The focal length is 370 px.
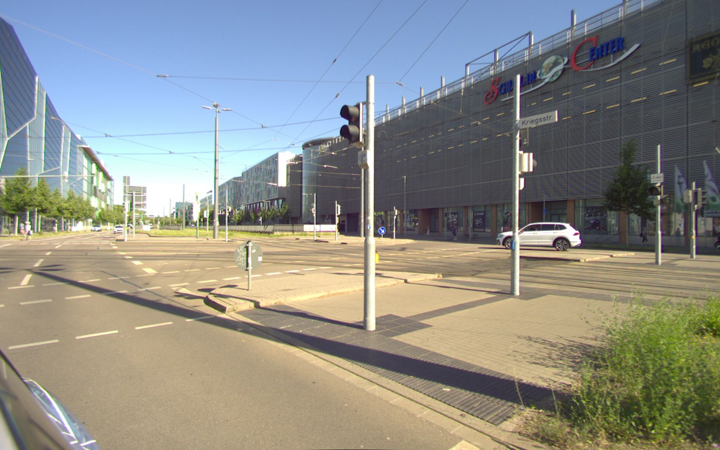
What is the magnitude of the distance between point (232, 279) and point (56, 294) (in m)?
3.80

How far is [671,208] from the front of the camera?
112 feet

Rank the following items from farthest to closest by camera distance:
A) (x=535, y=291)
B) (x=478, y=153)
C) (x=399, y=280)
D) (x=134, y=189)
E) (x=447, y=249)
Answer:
(x=478, y=153)
(x=134, y=189)
(x=447, y=249)
(x=399, y=280)
(x=535, y=291)

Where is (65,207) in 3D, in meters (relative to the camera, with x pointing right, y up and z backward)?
(-43.65, 2.31, -56.47)

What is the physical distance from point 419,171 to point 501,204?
18.0 metres

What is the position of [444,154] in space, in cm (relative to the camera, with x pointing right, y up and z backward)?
(1429, 1068, -5939)

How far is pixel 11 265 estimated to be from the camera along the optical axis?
13.7m

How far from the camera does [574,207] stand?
1644 inches

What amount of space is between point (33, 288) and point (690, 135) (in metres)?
44.5

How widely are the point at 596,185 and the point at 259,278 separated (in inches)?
1607

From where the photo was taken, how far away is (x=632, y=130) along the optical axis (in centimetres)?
3630

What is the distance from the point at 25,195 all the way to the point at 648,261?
5152cm

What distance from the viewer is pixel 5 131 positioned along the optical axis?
48.8 m

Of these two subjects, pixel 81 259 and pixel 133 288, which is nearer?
pixel 133 288

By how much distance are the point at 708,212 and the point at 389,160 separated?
159 ft

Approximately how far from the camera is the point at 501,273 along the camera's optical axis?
1148 centimetres

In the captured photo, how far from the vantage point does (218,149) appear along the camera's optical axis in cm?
3613

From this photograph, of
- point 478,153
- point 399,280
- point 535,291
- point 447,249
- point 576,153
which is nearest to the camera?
point 535,291

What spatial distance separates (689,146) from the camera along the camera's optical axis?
32.4m

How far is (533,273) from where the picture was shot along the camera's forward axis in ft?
37.8

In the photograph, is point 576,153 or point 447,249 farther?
point 576,153

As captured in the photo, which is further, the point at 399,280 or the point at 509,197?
the point at 509,197

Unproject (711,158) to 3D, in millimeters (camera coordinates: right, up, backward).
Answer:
(29746, 5287, -31152)
